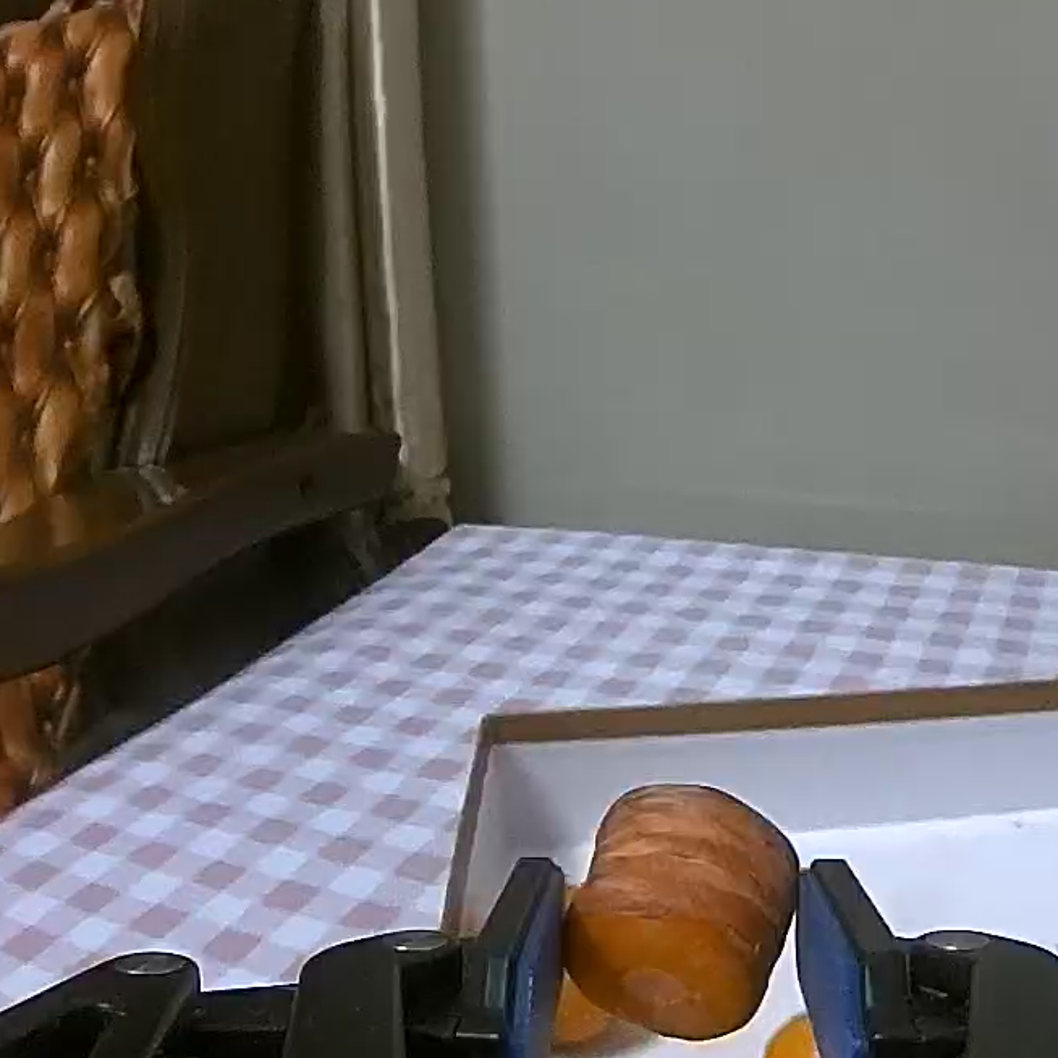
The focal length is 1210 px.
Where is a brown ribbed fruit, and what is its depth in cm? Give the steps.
Location: (680, 921)
Edge pixels: (588, 873), (780, 946)
Apparent size = √((780 − 588)² + (946 − 873)²) = 205 px
Real size ≈ 2.5 cm
Depth = focal length × real size / apparent size = 1210 × 2.5 / 205 = 14.8 cm
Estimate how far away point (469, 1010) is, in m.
0.103
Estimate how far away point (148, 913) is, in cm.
32.8
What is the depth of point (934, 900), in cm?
32.9
